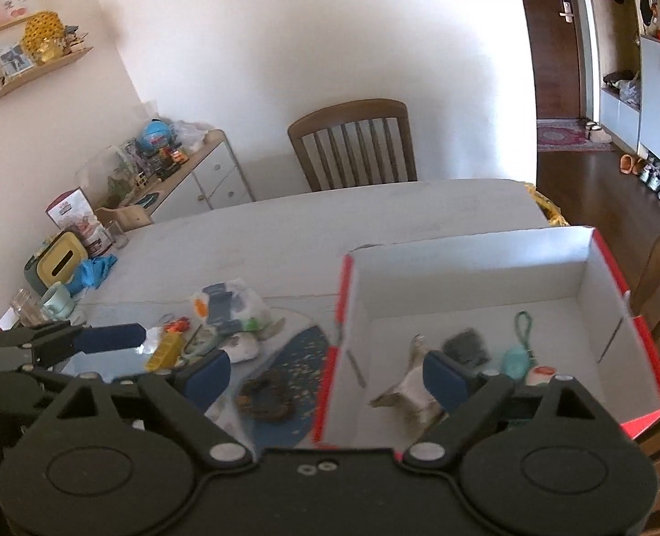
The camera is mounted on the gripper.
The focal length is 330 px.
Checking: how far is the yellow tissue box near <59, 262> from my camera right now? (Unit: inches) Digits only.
29.4
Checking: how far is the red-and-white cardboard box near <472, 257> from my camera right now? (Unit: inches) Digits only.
13.3
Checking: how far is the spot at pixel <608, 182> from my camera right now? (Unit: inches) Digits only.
63.0
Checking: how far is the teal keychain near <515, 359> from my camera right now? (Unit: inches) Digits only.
11.7
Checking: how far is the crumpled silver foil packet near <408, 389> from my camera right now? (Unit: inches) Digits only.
11.3
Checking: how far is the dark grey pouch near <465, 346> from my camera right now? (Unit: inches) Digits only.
12.8
